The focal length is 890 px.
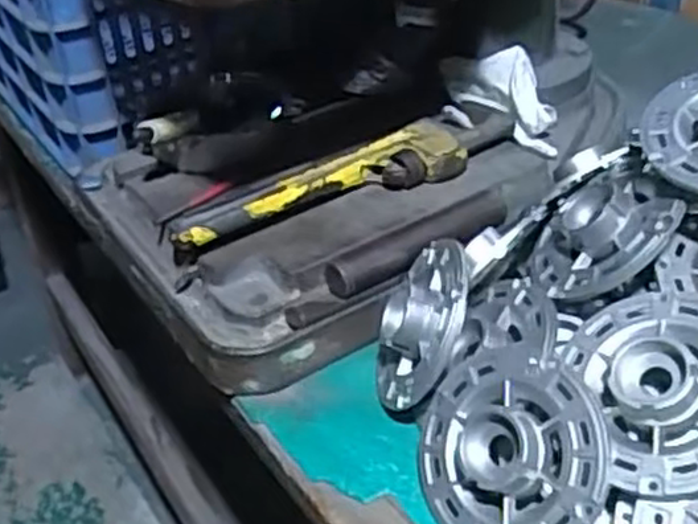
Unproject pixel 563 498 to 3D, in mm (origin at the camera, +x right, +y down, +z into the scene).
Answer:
(105, 116, 473)

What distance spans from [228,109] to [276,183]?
0.519ft

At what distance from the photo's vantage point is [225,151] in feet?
2.375

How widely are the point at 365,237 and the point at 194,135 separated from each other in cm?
17.4

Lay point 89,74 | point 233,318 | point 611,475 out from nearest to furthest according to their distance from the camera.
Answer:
point 611,475, point 233,318, point 89,74

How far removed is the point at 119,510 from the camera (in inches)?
56.46

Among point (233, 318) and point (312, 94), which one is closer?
point (233, 318)

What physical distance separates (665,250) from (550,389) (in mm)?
111

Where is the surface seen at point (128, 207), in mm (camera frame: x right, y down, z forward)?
(-192, -47, 757)

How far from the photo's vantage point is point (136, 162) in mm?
777

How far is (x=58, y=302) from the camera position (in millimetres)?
1485

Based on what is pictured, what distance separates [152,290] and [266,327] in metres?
0.109

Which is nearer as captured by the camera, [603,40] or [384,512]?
[384,512]

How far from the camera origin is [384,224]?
0.649m

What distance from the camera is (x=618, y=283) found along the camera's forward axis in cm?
53.3

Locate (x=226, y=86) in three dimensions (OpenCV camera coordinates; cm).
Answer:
(-11.4, -16.4, 81.0)

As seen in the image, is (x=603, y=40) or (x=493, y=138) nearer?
(x=493, y=138)

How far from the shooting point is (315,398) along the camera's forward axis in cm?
61.0

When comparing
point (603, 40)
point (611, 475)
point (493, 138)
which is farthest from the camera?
point (603, 40)

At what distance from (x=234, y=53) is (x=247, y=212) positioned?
0.277 m

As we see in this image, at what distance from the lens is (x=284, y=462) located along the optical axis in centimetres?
57.1

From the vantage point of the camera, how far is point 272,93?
80.9 centimetres

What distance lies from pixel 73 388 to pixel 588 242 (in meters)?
1.288
